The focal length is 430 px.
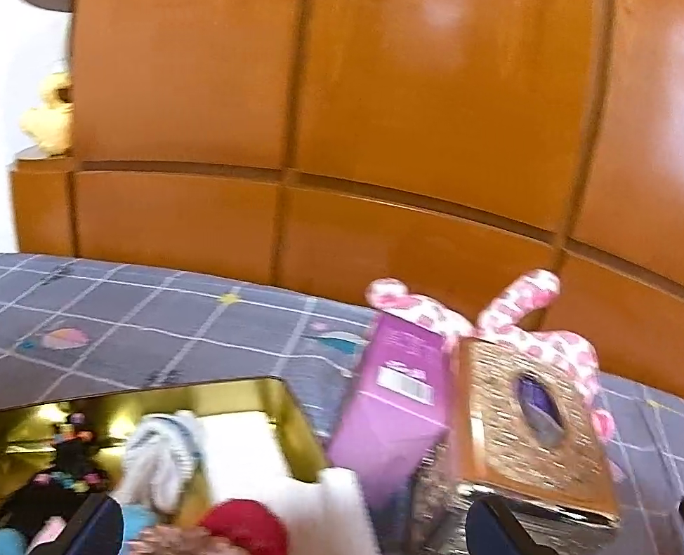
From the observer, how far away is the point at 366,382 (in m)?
0.259

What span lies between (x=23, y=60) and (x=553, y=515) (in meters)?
1.745

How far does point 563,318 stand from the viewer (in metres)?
0.578

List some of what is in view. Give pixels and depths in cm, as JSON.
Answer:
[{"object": "grey checked bedspread", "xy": [129, 319], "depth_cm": 47.9}, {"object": "blue plush toy", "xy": [6, 551], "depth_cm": 13.6}]

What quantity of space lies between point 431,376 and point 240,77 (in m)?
0.468

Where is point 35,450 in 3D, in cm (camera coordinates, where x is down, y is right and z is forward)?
(12.8, -24.7, 26.2)

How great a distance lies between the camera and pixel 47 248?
0.696 metres

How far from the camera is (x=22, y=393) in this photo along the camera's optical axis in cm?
32.8

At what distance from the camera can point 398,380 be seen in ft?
0.889

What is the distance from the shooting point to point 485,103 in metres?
0.499

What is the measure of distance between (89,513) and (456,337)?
34.2 cm

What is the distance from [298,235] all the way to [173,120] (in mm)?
256

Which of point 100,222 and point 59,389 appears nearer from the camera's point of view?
point 59,389

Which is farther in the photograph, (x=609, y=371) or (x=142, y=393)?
(x=609, y=371)

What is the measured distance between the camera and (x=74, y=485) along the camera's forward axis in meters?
0.207

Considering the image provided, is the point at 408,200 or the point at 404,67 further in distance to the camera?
the point at 408,200

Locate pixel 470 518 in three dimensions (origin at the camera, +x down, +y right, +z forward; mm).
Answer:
(62, 37, 99)

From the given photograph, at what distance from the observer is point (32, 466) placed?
0.250 meters
